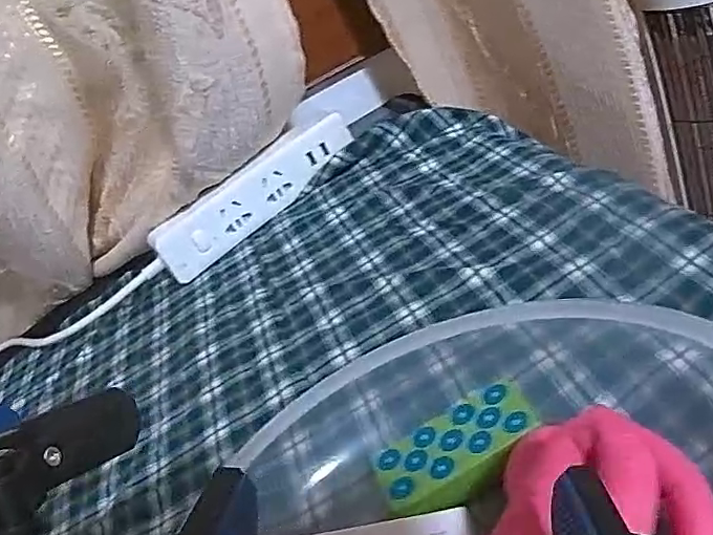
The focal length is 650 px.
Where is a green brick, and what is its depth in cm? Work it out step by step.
Location: (431, 470)
Endpoints: (387, 501), (531, 406)
Apparent span = sqrt((531 - 387)^2 + (501 - 406)^2) = 173 px
Physical span: about 6.1 cm
Distance from the camera = focal length * physical span / apparent span = 650 * 6.1 / 173 = 22.9 cm
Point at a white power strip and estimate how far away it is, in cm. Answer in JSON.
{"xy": [227, 214], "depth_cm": 49.0}
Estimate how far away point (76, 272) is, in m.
0.527
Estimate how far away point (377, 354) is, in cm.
25.9
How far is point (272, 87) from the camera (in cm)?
46.6
